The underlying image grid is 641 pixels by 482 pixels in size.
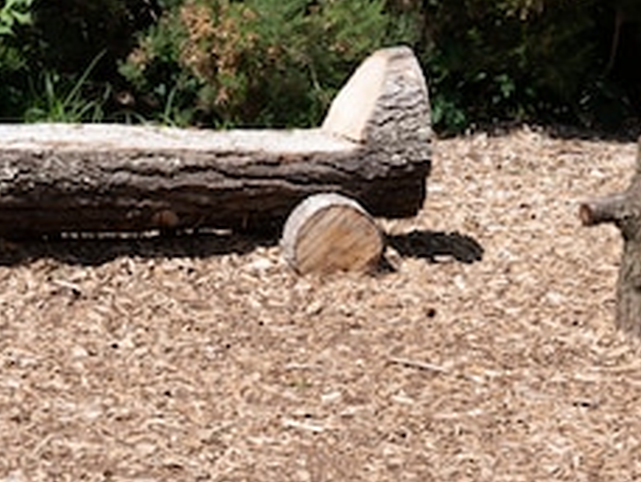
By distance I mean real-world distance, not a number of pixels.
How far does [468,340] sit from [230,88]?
2277mm

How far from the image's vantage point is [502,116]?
9755 millimetres

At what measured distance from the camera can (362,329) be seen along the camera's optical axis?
6.82 meters

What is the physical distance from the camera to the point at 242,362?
21.1 ft

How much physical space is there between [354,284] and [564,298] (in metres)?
0.65

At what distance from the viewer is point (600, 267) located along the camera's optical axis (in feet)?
24.7

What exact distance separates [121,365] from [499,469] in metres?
1.20

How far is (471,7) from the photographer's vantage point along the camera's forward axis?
917cm

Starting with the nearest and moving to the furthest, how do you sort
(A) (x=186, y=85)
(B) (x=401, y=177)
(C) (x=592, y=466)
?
(C) (x=592, y=466), (B) (x=401, y=177), (A) (x=186, y=85)

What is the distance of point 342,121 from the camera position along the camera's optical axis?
7.49 metres

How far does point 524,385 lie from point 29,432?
1.44m

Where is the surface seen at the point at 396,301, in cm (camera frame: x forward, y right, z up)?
(709, 23, -19)

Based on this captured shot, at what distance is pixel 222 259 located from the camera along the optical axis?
23.9ft

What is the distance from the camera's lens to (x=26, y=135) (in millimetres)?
7024

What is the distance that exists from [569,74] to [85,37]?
1.97m

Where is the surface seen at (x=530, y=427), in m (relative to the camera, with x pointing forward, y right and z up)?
(6.06, 0.55, -0.49)

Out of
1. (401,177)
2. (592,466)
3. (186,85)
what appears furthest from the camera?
(186,85)

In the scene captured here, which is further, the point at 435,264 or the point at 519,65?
the point at 519,65

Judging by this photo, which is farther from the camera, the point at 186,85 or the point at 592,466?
the point at 186,85

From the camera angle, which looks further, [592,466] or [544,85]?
[544,85]

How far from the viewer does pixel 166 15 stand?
909 cm

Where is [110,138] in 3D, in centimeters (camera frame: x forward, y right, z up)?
(708, -65, 32)

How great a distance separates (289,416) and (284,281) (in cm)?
118
